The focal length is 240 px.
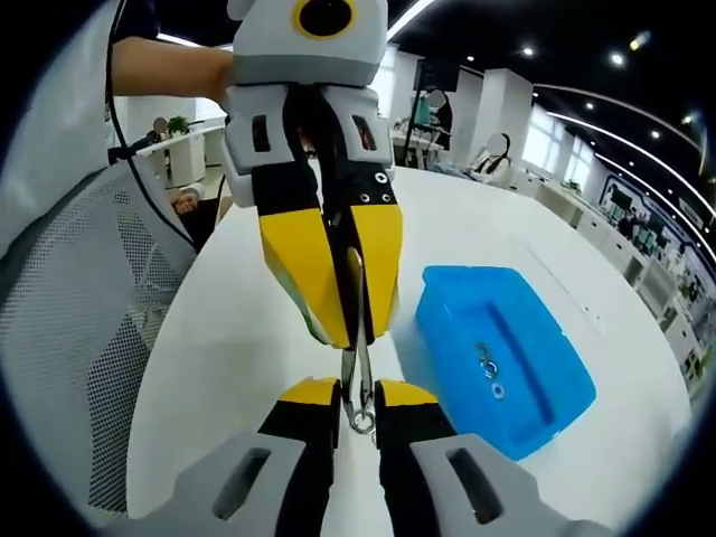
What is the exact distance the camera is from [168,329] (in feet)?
0.53

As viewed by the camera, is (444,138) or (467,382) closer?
(467,382)

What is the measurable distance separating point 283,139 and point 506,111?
181.20 inches

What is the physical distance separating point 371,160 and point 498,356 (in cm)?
20.5

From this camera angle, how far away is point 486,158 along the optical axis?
1950mm

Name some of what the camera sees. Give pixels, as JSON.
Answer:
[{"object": "washer", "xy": [361, 422]}, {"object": "tweezers", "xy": [359, 364]}]

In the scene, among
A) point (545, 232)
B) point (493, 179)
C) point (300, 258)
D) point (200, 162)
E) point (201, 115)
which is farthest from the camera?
point (201, 115)

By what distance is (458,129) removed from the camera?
3.67m

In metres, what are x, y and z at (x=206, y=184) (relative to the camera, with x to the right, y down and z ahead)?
(-2.068, -1.216, 2.534)

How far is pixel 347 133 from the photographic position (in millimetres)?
93

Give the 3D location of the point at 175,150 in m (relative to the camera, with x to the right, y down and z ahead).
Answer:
(-2.536, -1.699, 2.162)

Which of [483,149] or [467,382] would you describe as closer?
[467,382]

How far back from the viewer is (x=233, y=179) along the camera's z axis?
0.242 ft

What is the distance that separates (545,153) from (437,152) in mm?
3969

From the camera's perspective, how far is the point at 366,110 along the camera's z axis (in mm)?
102

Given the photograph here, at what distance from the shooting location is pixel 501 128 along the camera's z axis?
9.740 feet

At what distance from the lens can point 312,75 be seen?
0.09 meters

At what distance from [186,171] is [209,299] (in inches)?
136.32
